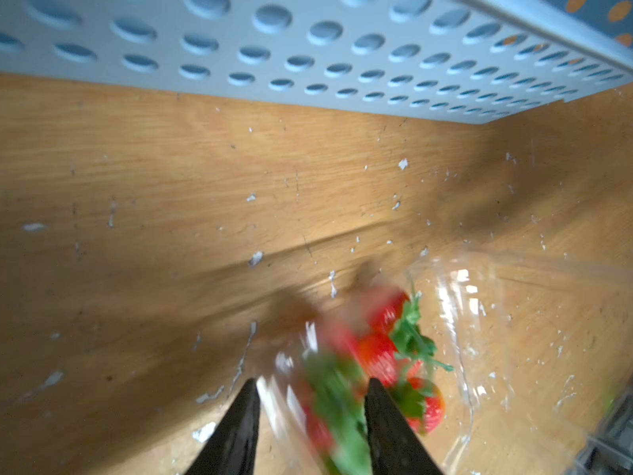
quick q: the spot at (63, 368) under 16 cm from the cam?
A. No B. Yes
B.
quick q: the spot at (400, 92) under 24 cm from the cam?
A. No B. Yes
B.
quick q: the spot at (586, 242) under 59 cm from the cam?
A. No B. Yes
B.
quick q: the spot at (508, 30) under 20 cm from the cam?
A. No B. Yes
B.
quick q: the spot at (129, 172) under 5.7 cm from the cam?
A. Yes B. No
B.
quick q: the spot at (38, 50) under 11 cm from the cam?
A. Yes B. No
A.
